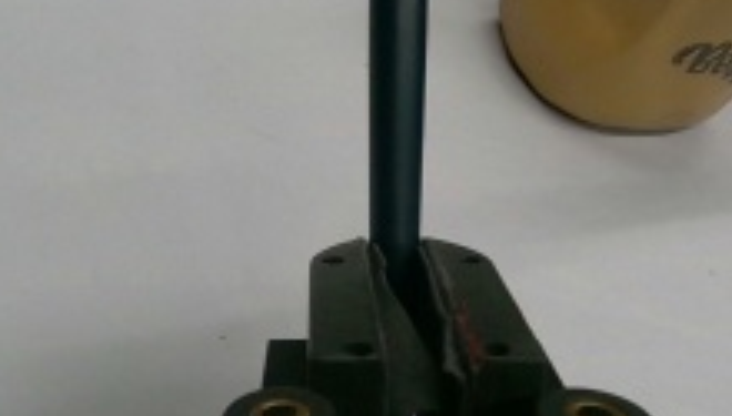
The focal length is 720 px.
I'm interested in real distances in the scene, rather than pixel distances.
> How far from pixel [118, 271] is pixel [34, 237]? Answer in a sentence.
Measured in 3D, the distance from pixel [34, 237] to pixel [118, 271] is 0.7 inches.
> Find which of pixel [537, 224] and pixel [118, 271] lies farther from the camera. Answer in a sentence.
Between pixel [537, 224] and pixel [118, 271], the greater distance from the camera belongs to pixel [537, 224].
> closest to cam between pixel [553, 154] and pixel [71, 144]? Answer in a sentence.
The nearer to the camera, of pixel [553, 154] and pixel [71, 144], is pixel [71, 144].
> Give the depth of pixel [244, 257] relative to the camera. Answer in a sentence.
The distance between the lens and pixel [244, 257] is 6.0 inches.
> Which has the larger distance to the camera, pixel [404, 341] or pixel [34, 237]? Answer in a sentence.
Given pixel [404, 341] and pixel [34, 237], the farther one from the lens is pixel [34, 237].
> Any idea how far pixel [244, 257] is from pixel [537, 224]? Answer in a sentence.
In the real scene, pixel [244, 257] and pixel [537, 224] are separated by 3.2 inches, point to point.
